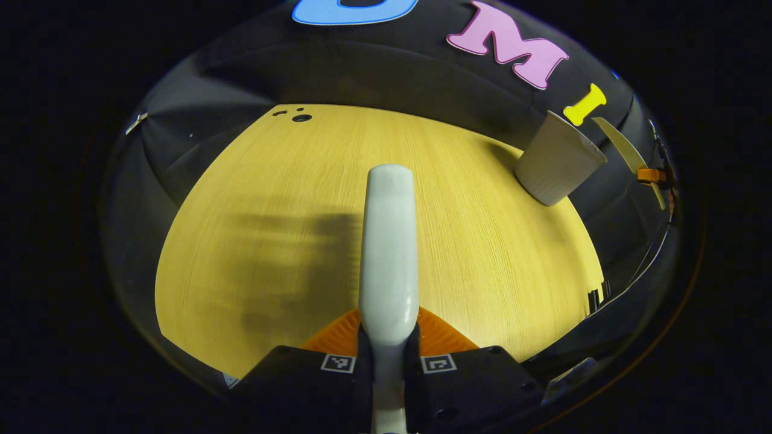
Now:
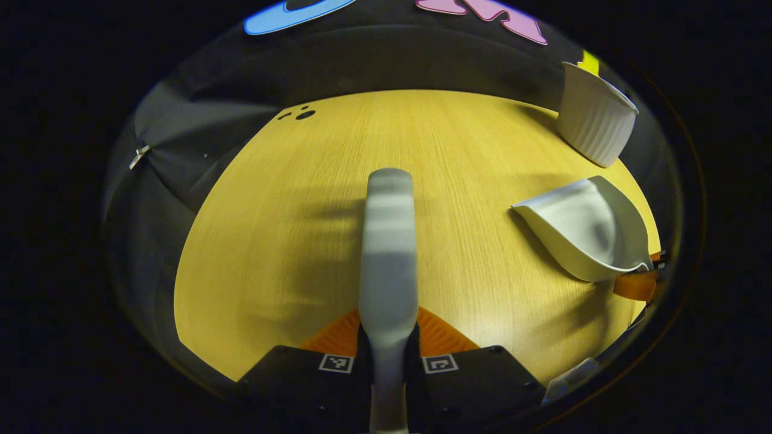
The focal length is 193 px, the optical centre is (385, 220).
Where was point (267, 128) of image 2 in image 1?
[262, 121]
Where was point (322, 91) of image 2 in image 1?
[320, 96]
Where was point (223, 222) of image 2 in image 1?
[221, 213]
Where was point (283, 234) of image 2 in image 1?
[294, 233]
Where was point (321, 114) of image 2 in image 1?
[318, 121]
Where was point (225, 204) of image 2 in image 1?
[222, 194]
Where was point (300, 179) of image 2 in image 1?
[305, 185]
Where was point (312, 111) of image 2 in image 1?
[308, 115]
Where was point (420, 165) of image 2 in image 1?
hidden
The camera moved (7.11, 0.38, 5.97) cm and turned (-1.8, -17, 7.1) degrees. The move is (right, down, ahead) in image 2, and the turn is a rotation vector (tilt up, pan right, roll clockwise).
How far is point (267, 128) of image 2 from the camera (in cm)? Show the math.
Same point in image 1: (262, 121)
Lens distortion: too large to triangulate
Estimated depth ≈ 39.6 cm
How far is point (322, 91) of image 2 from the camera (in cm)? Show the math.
Same point in image 1: (320, 96)
Lens distortion: too large to triangulate
Estimated depth ≈ 41.4 cm
